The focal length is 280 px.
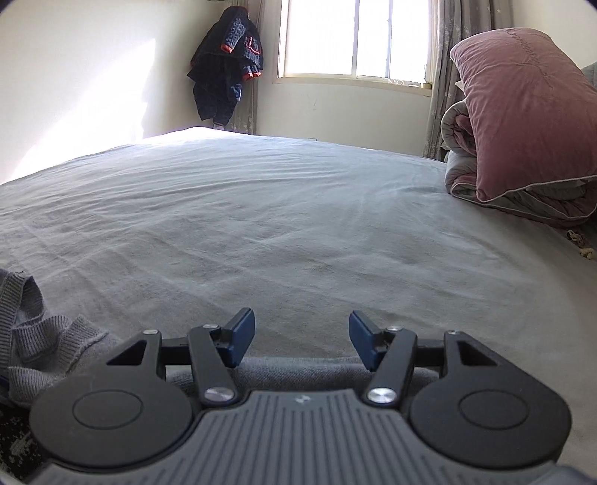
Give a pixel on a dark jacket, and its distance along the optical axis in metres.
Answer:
(227,63), 1.914 metres

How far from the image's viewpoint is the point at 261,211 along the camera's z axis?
1.414ft

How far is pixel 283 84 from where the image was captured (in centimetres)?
222.5

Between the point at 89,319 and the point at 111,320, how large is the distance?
0.025 m

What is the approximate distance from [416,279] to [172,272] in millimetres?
257

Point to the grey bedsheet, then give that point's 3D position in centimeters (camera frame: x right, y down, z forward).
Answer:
(261, 224), at (-5.6, -3.2, 38.8)

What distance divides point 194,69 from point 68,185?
192.1 cm

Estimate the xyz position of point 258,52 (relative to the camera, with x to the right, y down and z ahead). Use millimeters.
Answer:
(-379, -1745, 2014)

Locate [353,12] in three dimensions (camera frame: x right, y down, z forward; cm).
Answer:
(47.2, -209.5, 177.7)

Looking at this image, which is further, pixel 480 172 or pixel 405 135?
pixel 405 135

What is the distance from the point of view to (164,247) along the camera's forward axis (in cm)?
31.2

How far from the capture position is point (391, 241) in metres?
0.356

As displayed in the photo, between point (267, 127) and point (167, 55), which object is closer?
point (167, 55)

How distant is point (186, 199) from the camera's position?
462mm

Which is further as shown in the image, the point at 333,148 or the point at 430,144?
the point at 430,144

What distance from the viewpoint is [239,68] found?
197.5 centimetres

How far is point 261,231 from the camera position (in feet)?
1.206

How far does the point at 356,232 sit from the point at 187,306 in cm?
24.3

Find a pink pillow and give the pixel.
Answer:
[522,112]

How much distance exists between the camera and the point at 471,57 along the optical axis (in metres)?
0.499
